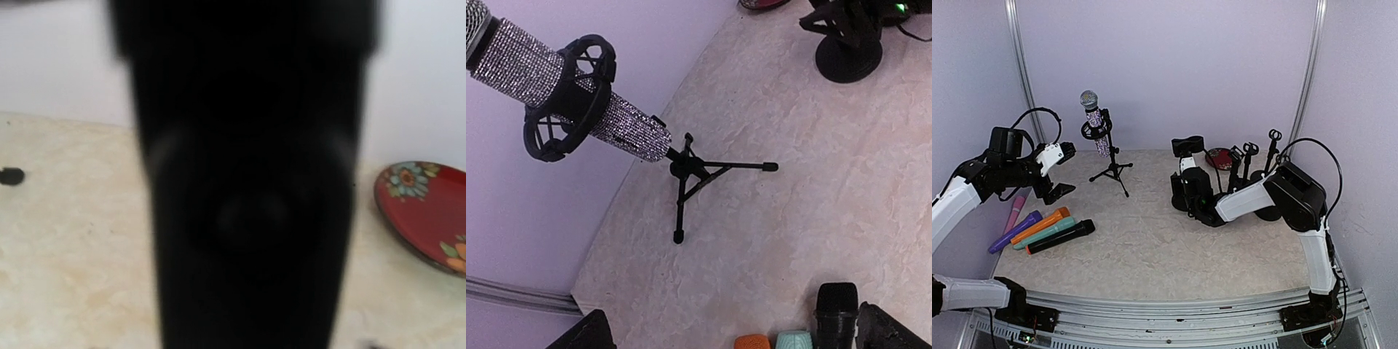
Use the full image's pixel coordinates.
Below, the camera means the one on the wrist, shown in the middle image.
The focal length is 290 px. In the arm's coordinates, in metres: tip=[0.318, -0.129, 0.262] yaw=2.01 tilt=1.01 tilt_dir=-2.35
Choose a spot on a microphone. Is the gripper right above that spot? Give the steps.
Microphone: pixel (631, 125)
Where the gripper would land: (837, 313)
Error right in the picture ≈ -0.102 m
Error up in the picture ≈ 0.145 m
Picture right, in the arm's axes = (cos(yaw), sin(yaw)) = (cos(2.01), sin(2.01)) = (-0.425, 0.905)
Picture up, in the arm's axes = (-sin(yaw), cos(yaw)) = (-0.905, -0.425)
Move = error right × picture right + error up × picture up = -0.102 × (-0.425, 0.905) + 0.145 × (-0.905, -0.425) = (-0.088, -0.154) m
Target = tip + move = (0.318, -0.129) + (-0.088, -0.154) = (0.230, -0.283) m
Distance to move = √((-0.088)² + (-0.154)²) = 0.177 m
Lined up (within 0.02 m)? 0.177 ≥ 0.02, so no
